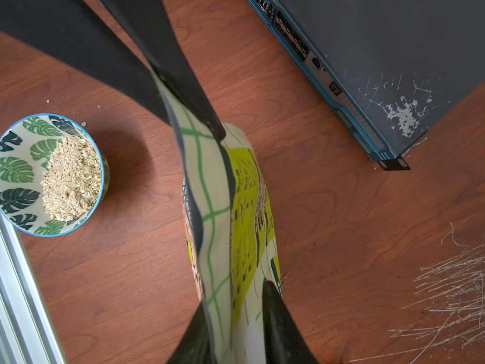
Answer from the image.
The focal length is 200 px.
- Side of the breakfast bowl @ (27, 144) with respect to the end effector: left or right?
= left
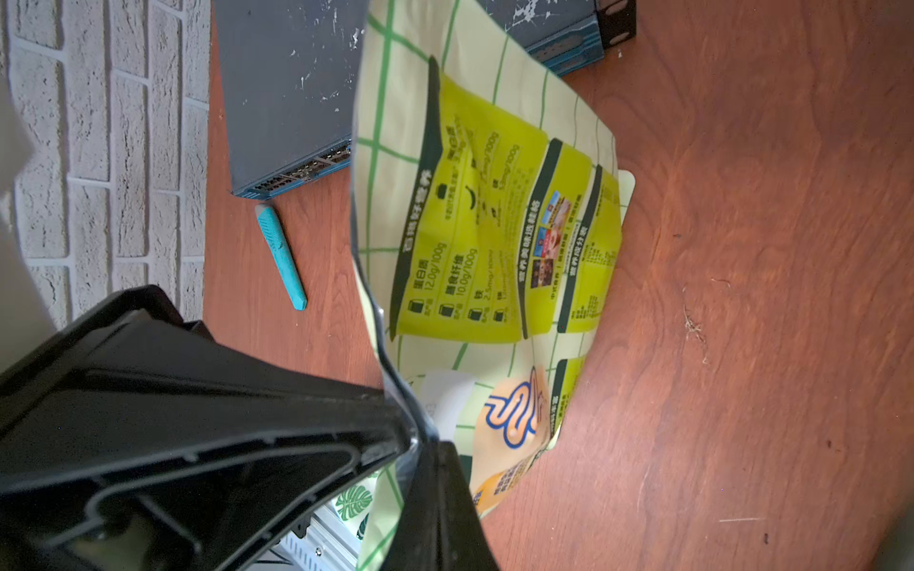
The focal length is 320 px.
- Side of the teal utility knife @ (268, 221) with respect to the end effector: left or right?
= left
